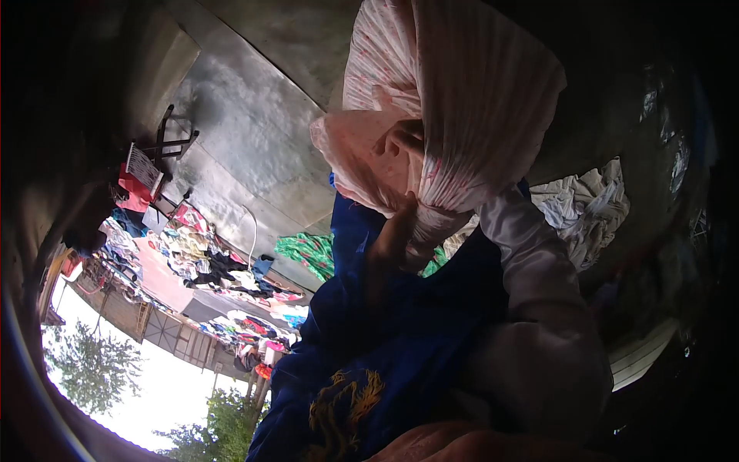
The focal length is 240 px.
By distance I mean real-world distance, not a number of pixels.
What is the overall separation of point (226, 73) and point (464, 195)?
3.244 ft

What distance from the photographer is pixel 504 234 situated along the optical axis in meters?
0.341

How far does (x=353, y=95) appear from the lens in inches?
24.19

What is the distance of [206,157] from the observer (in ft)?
3.481

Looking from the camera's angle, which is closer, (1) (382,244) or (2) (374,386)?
(2) (374,386)

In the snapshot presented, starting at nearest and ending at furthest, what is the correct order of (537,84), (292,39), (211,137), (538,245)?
(538,245), (537,84), (292,39), (211,137)

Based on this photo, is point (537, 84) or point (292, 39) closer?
point (537, 84)

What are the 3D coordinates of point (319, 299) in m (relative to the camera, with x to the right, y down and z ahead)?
(-0.085, 0.151, 0.423)

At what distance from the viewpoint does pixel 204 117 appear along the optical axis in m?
0.884

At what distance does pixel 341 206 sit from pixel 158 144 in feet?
3.602

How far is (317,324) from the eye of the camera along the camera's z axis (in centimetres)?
38.9

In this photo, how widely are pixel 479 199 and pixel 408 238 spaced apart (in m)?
0.141

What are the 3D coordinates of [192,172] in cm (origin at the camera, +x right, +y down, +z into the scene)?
(-105.9, -28.9, 115.0)

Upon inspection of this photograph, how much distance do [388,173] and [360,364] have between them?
355mm

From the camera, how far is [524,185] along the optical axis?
2.531 ft

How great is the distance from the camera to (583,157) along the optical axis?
781mm

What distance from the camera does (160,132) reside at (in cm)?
84.3

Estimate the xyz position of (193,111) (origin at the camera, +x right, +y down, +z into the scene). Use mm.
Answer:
(-857, -539, 862)

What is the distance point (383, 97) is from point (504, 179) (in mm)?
336

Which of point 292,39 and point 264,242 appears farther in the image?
point 264,242

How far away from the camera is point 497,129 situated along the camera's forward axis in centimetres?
32.7

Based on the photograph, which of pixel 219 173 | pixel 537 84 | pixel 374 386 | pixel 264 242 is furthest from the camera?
pixel 264 242

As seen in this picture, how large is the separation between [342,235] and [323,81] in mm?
590
